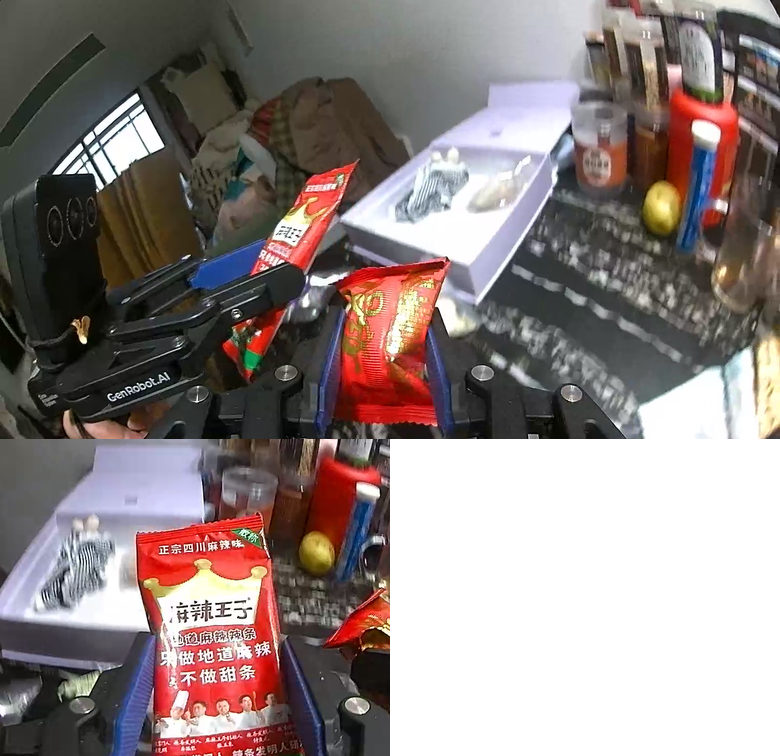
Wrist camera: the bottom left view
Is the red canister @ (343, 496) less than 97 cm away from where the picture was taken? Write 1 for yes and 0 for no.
1
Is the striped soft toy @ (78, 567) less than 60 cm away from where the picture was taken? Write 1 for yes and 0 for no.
1
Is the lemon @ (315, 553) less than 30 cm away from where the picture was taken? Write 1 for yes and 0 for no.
0
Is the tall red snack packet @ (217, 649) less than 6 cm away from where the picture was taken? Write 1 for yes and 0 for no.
0
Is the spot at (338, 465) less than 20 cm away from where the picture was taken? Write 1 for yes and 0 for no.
0
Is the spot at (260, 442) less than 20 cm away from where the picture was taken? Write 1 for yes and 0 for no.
0
